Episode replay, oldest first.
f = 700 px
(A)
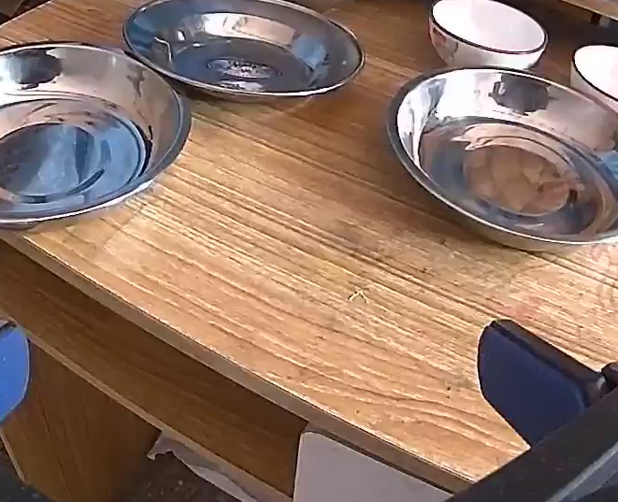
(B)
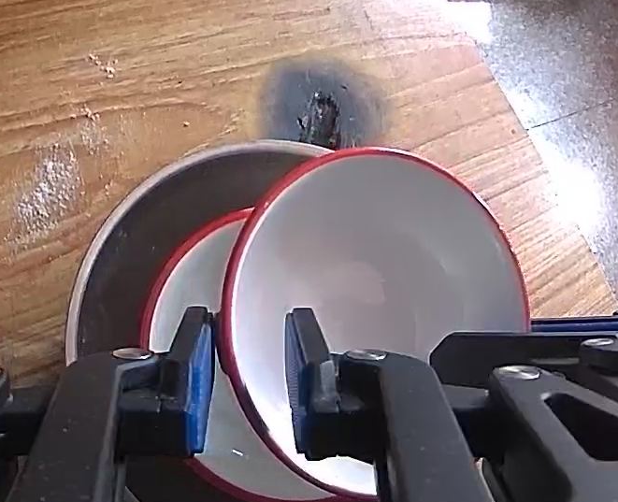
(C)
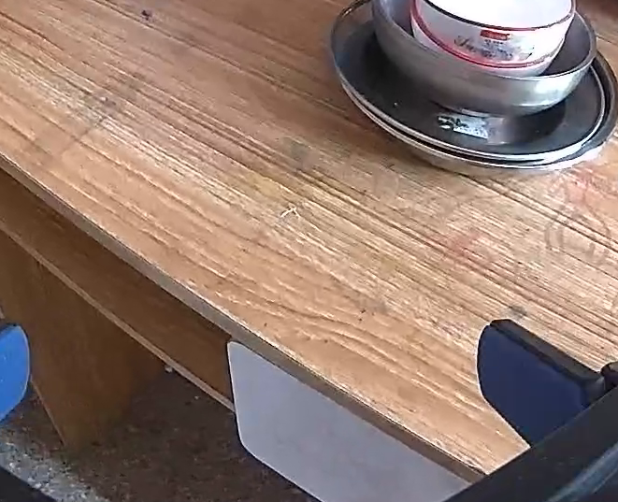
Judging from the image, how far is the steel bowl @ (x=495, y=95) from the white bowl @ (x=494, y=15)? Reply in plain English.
~1.6 inches
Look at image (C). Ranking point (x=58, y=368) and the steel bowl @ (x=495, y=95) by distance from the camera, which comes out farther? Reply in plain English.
Point (x=58, y=368) is the farther one.
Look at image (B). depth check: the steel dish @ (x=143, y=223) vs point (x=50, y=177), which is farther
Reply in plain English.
That would be point (x=50, y=177).
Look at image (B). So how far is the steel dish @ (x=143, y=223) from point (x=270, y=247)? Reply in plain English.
About 1.7 inches apart.
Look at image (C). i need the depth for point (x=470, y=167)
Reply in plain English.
That's 13.2 inches.
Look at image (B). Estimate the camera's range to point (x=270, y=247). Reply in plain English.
About 6.3 inches.
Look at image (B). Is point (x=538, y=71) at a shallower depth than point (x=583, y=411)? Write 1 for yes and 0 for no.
0
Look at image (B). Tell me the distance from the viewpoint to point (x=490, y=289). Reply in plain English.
It's about 7.2 inches away.
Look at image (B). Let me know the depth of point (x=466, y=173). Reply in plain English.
It's 11.8 inches away.
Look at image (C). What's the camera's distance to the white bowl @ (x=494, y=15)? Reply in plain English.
It's 12.9 inches away.
